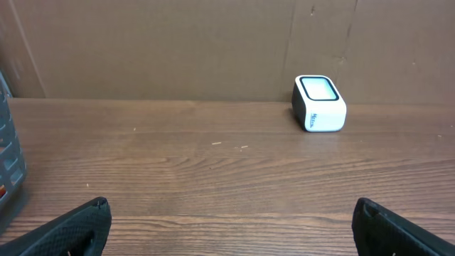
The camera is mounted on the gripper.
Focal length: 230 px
left/right shift for the grey basket @ (13, 168) ... Left by 24.7 cm.
end effector advance needed to reach the grey basket @ (13, 168) ... 14.4 cm.
